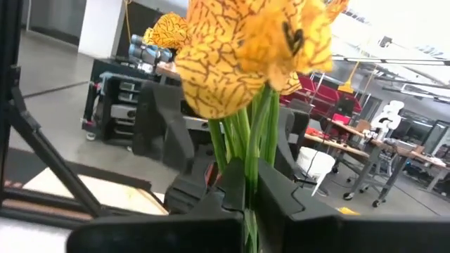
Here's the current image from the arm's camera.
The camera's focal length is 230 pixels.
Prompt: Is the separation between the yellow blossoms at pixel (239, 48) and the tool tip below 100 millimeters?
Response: yes

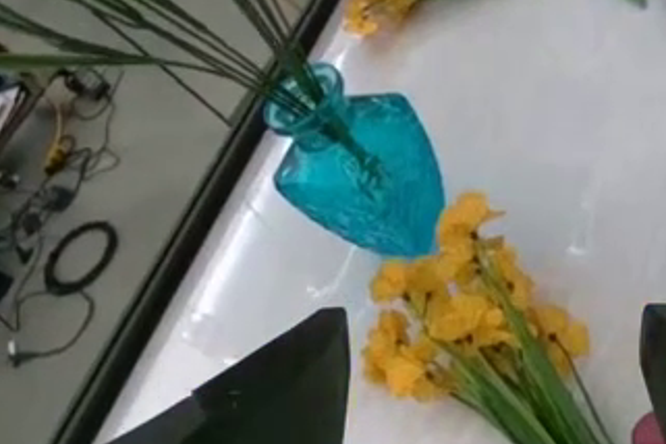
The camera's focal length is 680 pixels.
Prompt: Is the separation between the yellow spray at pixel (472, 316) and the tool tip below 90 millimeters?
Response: no

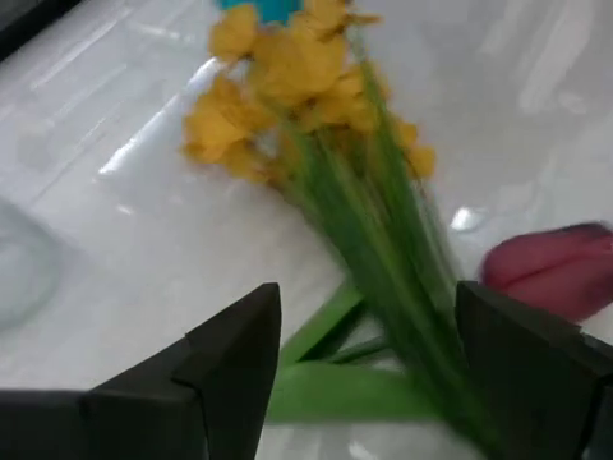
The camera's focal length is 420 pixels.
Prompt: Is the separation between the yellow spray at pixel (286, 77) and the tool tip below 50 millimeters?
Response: no

